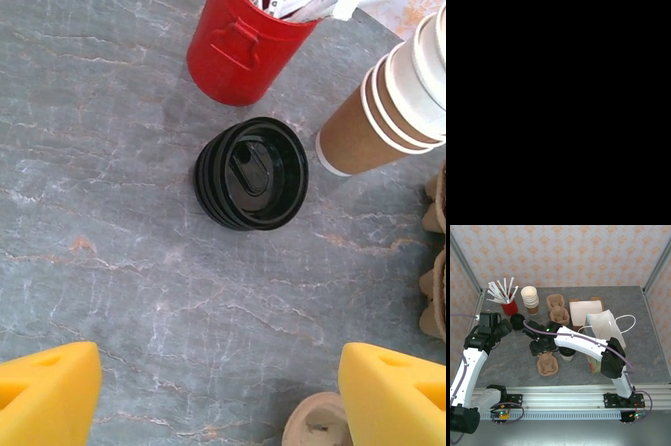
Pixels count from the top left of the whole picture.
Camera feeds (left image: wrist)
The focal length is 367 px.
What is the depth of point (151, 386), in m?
0.283
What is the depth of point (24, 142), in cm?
29.8
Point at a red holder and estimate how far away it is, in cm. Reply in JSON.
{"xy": [242, 48], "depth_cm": 29.0}
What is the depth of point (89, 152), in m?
0.313
